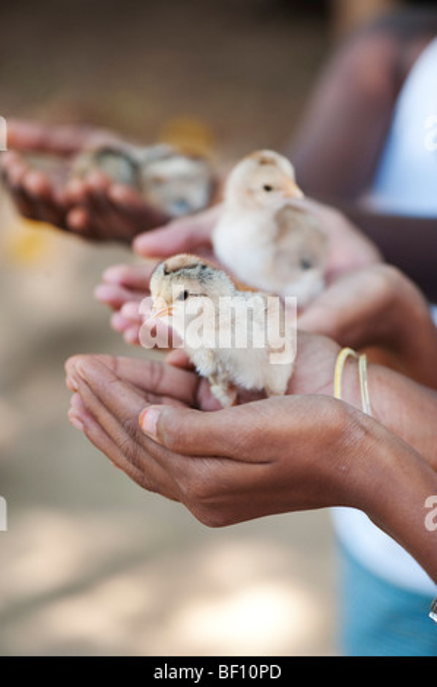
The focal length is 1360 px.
The depth of the fluffy yellow chick @ 224,328 is seventy centimetres.
Of the gold bangle @ 361,377 and the baby chick @ 271,230, the more remote from the camera is the baby chick.
The Euclidean distance from the gold bangle @ 361,377 to point 295,376 measures four centimetres.
Looking at point 295,376 and point 377,288, the one further back is point 377,288.
